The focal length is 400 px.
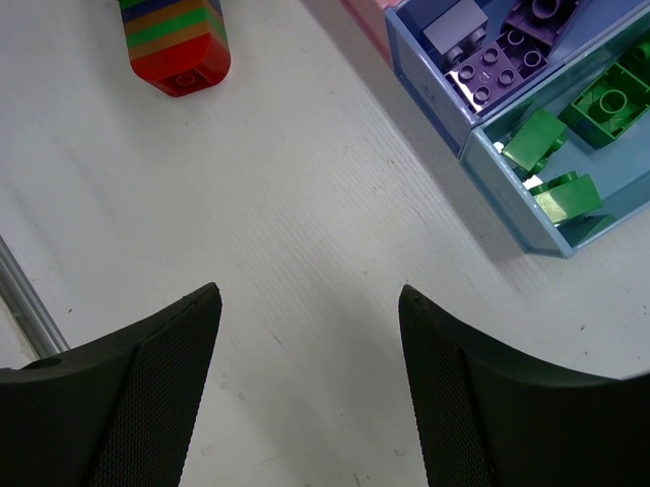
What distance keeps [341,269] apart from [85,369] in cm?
21.5

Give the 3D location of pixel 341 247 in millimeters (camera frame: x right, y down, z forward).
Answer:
(11, -2, 279)

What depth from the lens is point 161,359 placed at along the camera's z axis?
97 millimetres

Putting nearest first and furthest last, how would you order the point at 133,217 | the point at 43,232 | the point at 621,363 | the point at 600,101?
the point at 600,101, the point at 621,363, the point at 133,217, the point at 43,232

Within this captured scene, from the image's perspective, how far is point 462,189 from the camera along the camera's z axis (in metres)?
0.261

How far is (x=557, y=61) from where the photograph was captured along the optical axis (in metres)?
0.242

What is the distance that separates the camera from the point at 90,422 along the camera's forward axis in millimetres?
68

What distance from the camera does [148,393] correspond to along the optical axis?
0.294 feet

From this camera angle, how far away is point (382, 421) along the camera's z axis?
0.273m

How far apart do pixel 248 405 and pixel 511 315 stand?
196mm

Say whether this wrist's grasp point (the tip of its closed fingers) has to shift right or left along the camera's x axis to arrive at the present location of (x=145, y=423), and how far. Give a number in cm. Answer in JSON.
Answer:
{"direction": "left", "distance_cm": 3.4}

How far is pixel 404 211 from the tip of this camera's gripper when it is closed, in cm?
14.0

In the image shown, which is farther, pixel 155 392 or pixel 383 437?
pixel 383 437

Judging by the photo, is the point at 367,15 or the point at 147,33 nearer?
the point at 367,15

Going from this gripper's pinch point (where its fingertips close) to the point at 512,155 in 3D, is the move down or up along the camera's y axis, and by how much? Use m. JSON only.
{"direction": "up", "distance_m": 0.068}

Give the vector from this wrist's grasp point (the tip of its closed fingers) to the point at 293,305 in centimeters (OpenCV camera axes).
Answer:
(-1.7, 2.4, 13.8)

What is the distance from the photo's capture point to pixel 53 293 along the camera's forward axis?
335 millimetres

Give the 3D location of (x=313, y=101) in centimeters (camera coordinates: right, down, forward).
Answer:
(-0.9, -10.5, 28.3)

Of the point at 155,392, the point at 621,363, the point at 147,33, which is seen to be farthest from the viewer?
the point at 147,33

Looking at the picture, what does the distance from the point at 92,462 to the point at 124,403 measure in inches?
0.44

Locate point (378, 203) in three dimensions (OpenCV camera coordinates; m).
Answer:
(0.036, -0.032, 0.273)

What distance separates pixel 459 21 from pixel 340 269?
0.168m

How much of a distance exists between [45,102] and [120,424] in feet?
1.190

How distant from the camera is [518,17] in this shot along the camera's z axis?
0.222 m

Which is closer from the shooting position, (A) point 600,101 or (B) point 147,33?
(A) point 600,101

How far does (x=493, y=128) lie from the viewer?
0.203 metres

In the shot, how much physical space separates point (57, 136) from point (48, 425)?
0.354m
